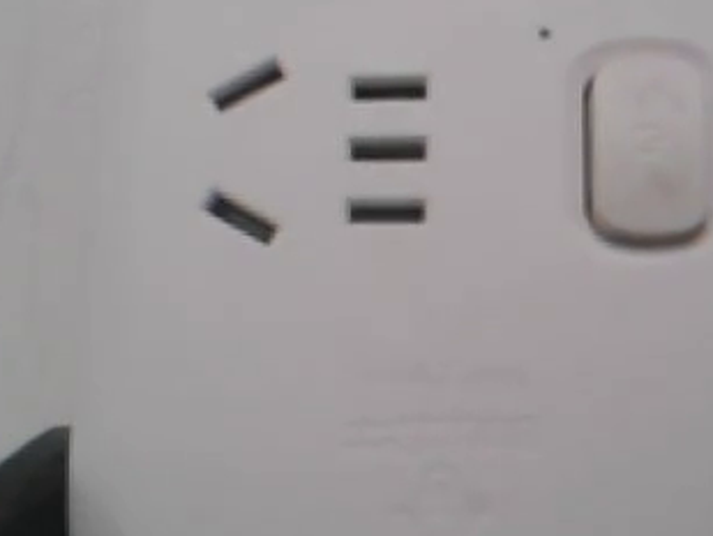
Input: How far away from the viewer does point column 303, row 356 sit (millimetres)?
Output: 108 millimetres
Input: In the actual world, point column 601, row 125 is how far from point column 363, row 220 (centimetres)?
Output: 2.5 centimetres
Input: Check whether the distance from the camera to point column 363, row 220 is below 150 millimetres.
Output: yes
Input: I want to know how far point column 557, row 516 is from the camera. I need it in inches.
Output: 4.0 inches
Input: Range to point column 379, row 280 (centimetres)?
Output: 10.8 centimetres
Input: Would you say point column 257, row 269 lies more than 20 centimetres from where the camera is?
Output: no
